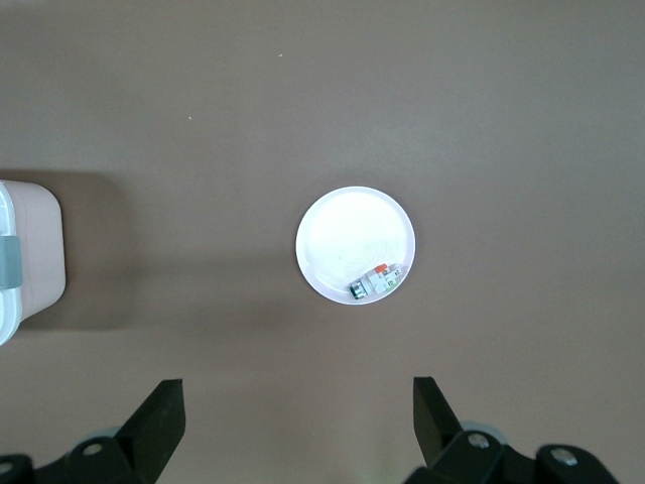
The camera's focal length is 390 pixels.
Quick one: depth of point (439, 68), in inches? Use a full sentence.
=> Looking through the camera, point (439, 68) is about 23.3 inches away.
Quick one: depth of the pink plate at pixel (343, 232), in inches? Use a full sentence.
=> Looking through the camera, the pink plate at pixel (343, 232) is about 24.3 inches away.
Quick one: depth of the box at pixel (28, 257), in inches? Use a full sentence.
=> Looking through the camera, the box at pixel (28, 257) is about 20.3 inches away.
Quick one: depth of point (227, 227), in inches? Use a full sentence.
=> Looking through the camera, point (227, 227) is about 24.5 inches away.
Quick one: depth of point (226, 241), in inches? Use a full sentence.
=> Looking through the camera, point (226, 241) is about 24.6 inches away.
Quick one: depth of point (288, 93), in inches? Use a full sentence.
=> Looking through the camera, point (288, 93) is about 23.5 inches away.
